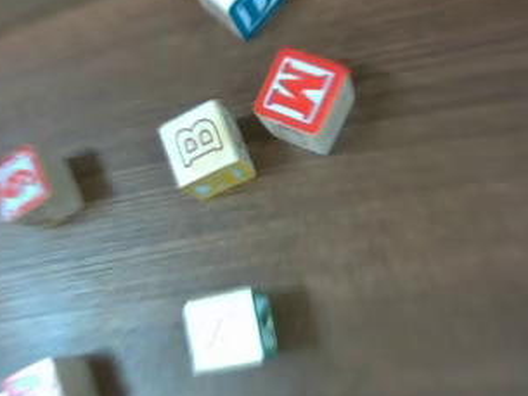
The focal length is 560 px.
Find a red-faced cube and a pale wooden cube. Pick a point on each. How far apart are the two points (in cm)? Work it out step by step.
Red-faced cube: pixel (305, 99), depth ≈ 23.1 cm
Pale wooden cube: pixel (201, 140), depth ≈ 24.6 cm
Difference across the image ≈ 4.5 cm
Depth difference = 24.6 - 23.1 = 1.5 cm
Distance = sqrt(difference across the image^2 + depth difference^2) = sqrt(4.5^2 + 1.5^2) = 4.7 cm
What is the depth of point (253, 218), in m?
0.267
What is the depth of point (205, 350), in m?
0.238
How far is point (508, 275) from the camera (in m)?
0.229
